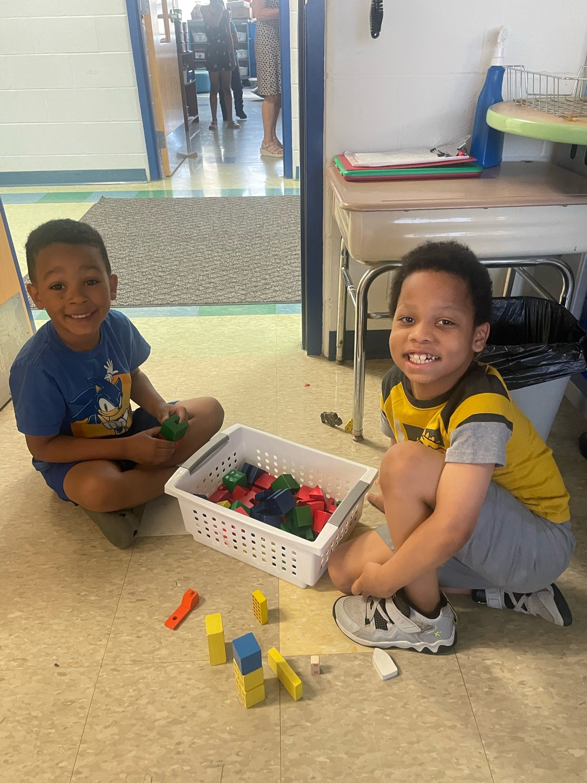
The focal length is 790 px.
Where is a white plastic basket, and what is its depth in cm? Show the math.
Position in the image: (257, 532)
Edge pixels: (167, 482), (359, 518)
Apparent span = √((359 - 167)² + (518 - 482)²) = 195 px
True span ≈ 37.2 cm
Depth = focal length · true span / apparent span = 790 · 37.2 / 195 = 150.7 cm
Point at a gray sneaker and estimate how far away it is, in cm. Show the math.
Position in the image: (395, 624)
Edge pixels: (332, 611), (455, 633)
Apparent span = √((455 - 332)² + (633 - 611)²) = 125 px
True span ≈ 20.7 cm
Depth = focal length · true span / apparent span = 790 · 20.7 / 125 = 130.8 cm
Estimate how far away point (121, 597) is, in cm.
142.0
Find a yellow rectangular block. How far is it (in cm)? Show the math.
Position in the image: (285, 673)
Edge pixels: (270, 649), (301, 698)
Apparent span = √((301 - 270)² + (698 - 649)²) = 58 px
True span ≈ 9.0 cm
Depth = focal length · true span / apparent span = 790 · 9.0 / 58 = 122.6 cm
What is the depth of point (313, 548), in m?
1.320
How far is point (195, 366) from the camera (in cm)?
221.6
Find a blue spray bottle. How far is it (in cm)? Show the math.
Position in the image: (487, 98)
Edge pixels: (483, 167), (502, 27)
Apparent span = √((502 - 483)² + (167 - 27)²) = 141 px
True span ≈ 32.0 cm
Depth = focal length · true span / apparent span = 790 · 32.0 / 141 = 179.3 cm
